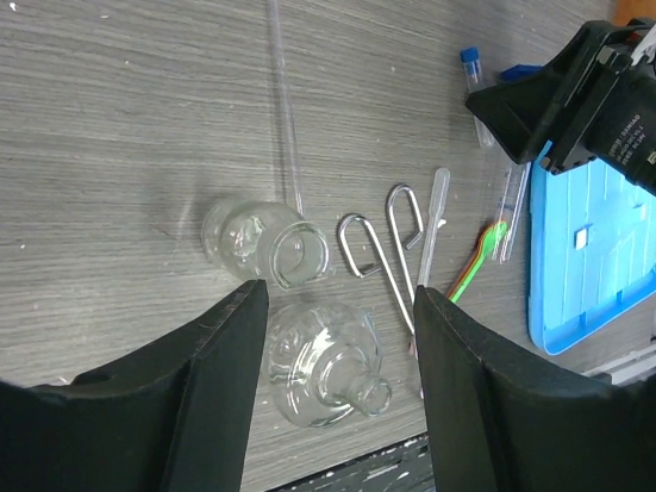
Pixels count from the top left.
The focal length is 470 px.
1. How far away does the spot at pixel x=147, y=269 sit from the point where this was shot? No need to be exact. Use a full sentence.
Measured from the camera, the spot at pixel x=147, y=269 is 26 centimeters away.
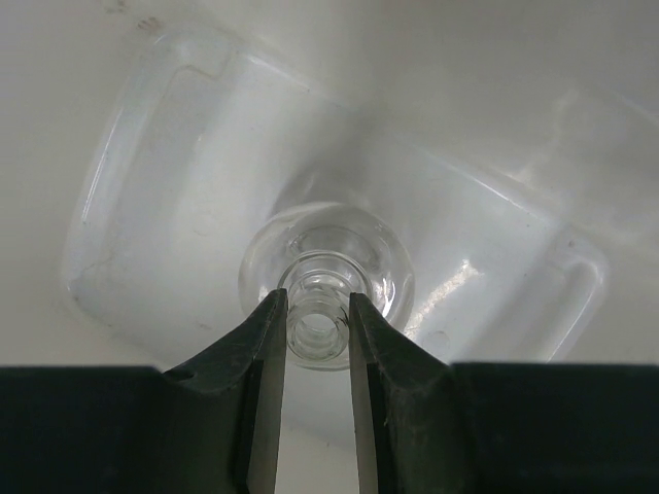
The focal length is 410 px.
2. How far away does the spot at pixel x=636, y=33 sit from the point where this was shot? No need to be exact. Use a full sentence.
Measured from the camera, the spot at pixel x=636, y=33 is 19 centimeters away.
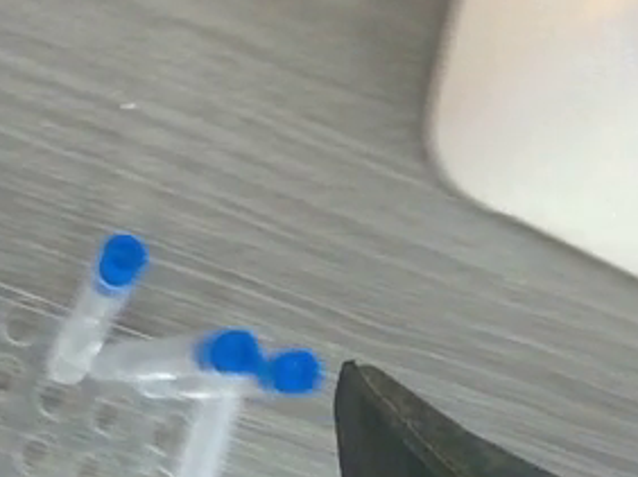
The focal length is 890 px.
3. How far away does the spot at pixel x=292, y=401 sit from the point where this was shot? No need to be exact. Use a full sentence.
Measured from the camera, the spot at pixel x=292, y=401 is 34 centimeters away.
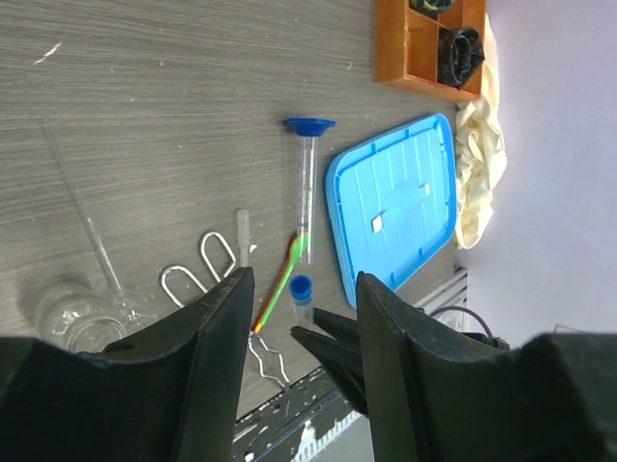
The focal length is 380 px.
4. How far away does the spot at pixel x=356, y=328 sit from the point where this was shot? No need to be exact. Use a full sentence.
Measured from the camera, the spot at pixel x=356, y=328 is 25 centimeters away.
